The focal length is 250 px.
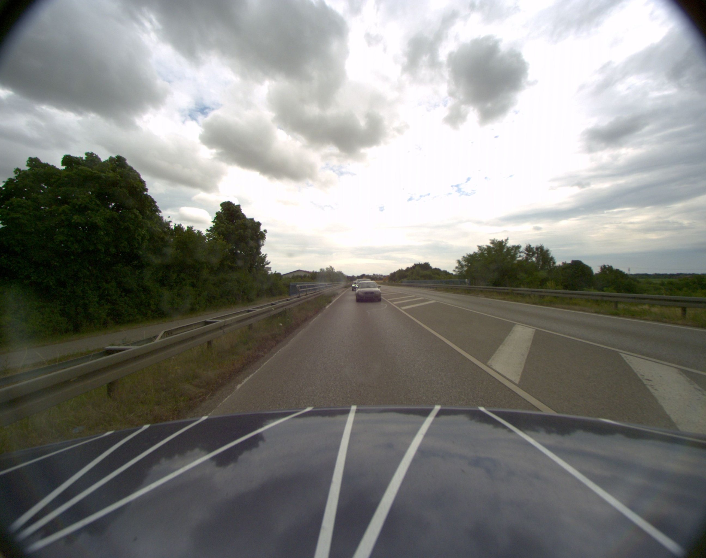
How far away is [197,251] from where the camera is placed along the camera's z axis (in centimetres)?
1564

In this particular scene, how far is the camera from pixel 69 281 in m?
9.76

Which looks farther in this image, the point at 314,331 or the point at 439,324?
the point at 439,324

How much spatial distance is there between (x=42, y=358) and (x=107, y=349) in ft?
4.31

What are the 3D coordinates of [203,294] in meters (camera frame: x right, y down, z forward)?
(-8.40, 0.73, 13.82)

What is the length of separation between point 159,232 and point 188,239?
1.31m

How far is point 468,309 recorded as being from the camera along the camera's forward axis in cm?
1247

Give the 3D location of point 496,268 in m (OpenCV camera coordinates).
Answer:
(12.22, -1.14, 21.27)

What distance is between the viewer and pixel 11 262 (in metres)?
8.35

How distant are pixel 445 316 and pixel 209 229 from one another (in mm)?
16524

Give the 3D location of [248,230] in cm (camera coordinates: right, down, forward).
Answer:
(-783, -375, 1831)

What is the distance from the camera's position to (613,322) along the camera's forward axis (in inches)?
322

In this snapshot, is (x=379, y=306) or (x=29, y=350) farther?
(x=379, y=306)

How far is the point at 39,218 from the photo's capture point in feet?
28.8

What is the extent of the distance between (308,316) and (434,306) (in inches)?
288

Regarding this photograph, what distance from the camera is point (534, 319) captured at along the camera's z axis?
30.2 feet

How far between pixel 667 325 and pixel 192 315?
1834 centimetres

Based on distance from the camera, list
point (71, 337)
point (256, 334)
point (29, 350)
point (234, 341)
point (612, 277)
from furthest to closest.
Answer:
point (612, 277), point (71, 337), point (29, 350), point (256, 334), point (234, 341)

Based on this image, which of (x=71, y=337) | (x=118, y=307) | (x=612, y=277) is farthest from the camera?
(x=612, y=277)

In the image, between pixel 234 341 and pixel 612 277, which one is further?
pixel 612 277

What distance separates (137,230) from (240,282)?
22.2ft

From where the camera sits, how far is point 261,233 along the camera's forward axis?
738 inches

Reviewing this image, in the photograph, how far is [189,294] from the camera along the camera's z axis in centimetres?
1302
